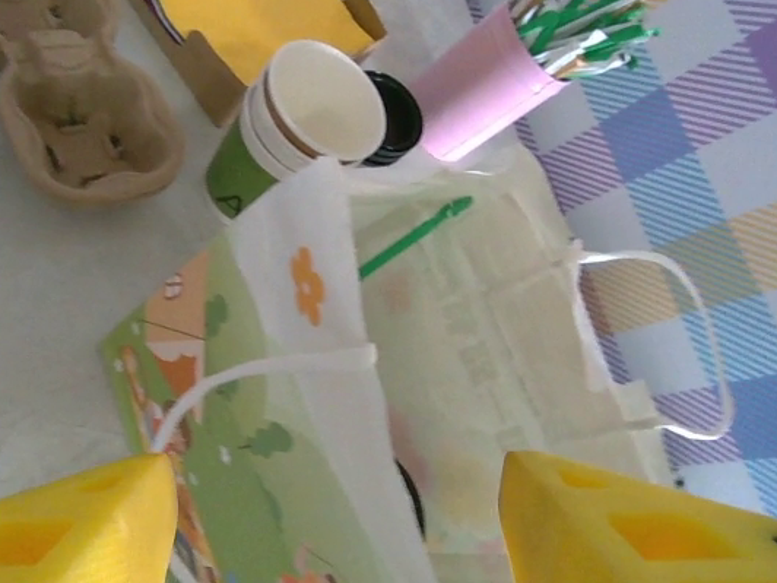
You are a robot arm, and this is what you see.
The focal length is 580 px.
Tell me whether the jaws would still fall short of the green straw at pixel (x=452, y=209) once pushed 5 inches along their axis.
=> Yes
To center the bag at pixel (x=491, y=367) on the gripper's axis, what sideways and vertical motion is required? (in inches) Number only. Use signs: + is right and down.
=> [+3.2, +4.0]
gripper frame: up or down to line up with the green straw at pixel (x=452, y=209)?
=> down
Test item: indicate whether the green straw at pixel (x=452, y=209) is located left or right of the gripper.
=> right
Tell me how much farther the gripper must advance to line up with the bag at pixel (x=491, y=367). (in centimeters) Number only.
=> 17.0
